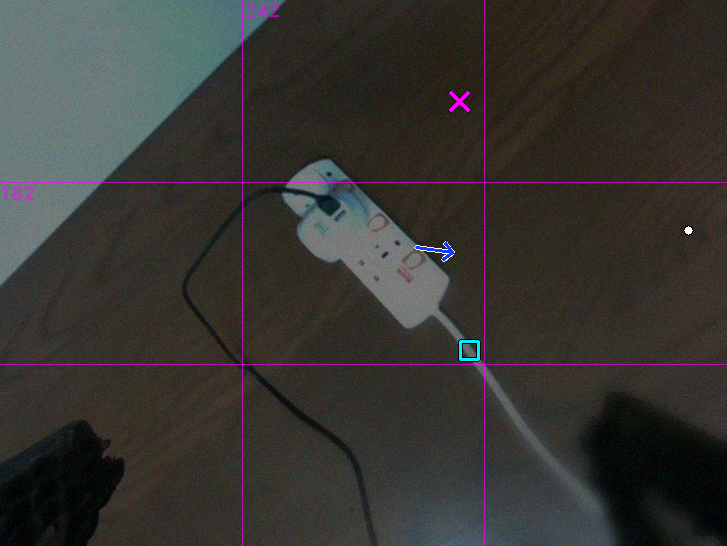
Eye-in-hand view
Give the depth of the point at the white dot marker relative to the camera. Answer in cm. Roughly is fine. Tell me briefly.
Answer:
Roughly 46 centimeters.
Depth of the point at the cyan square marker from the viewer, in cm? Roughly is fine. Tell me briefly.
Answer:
Estimated at 48 centimeters.
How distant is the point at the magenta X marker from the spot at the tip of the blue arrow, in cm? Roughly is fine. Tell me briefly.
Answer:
roughly 17 centimeters
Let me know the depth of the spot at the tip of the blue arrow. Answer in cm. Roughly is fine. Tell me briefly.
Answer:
Close to 51 centimeters.
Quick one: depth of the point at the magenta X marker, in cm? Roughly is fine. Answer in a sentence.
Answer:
The depth is 54 centimeters.
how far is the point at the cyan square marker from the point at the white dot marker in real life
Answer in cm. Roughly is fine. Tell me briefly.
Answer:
Best guess: 23 centimeters.
